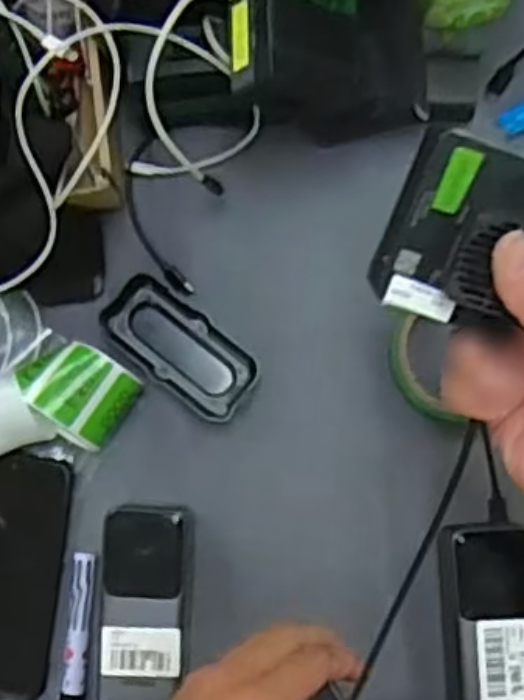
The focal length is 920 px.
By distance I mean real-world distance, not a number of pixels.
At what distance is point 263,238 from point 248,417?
12.0 cm

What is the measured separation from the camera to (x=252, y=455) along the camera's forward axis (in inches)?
24.18

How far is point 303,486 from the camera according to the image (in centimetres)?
61.5

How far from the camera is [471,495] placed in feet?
1.937

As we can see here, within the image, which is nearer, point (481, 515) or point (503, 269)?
point (503, 269)

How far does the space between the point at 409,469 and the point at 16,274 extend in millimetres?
281

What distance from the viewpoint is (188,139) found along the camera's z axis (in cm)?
62.7

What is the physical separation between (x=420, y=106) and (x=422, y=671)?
363 mm

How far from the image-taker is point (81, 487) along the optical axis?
608mm

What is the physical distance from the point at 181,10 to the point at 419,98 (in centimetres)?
16.2

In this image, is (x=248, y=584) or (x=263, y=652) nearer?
(x=263, y=652)

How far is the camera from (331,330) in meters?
0.613

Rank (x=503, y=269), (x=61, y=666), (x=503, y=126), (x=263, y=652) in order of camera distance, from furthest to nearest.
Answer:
1. (x=503, y=126)
2. (x=61, y=666)
3. (x=263, y=652)
4. (x=503, y=269)

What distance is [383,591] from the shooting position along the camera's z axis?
604 mm

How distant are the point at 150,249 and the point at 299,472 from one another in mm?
182

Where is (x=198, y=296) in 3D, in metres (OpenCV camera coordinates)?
(-0.043, -0.035, 0.627)

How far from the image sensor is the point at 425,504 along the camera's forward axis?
60.3 centimetres

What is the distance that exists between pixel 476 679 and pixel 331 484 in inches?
6.03

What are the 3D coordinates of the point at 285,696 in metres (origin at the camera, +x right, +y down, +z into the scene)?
(0.012, 0.173, 0.444)

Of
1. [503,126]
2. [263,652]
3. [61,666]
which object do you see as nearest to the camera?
[263,652]

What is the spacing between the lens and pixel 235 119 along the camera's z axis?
61.2 centimetres

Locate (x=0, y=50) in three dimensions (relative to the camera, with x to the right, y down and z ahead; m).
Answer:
(-0.155, -0.175, 0.559)
